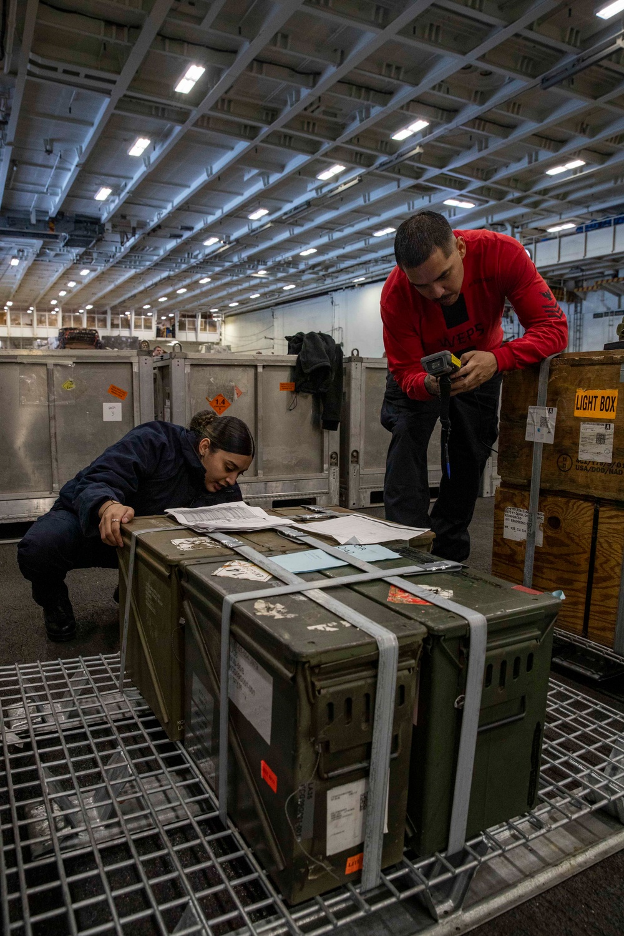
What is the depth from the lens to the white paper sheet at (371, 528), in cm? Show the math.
Edges: (300, 528), (424, 529)
Real span parallel to the image plane ≈ 35.3 cm
Span in the image = √((424 - 300)² + (529 - 528)²) = 124 px
Focal length ≈ 580 px
Depth = focal length × real span / span in the image = 580 × 35.3 / 124 = 165.1 cm
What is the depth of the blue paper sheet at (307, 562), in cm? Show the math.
Edges: (268, 557), (348, 564)
Real span parallel to the image plane ≈ 18.2 cm
Span in the image = √((348 - 268)² + (564 - 557)²) = 80 px
Depth = focal length × real span / span in the image = 580 × 18.2 / 80 = 131.9 cm
